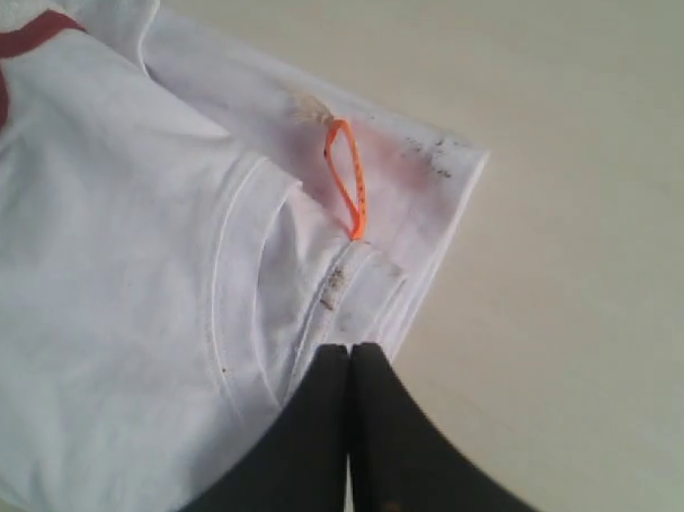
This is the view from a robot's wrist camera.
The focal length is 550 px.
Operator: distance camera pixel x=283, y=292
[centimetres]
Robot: ~23.6 cm.
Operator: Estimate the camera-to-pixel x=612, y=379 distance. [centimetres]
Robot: ~24.8 cm.
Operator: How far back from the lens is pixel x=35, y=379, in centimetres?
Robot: ~23.4 cm.
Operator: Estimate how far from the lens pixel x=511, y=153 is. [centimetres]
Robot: ~26.2 cm.
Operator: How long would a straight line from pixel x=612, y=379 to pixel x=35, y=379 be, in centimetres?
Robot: ~24.5 cm.
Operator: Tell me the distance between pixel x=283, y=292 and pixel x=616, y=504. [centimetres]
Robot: ~16.9 cm.
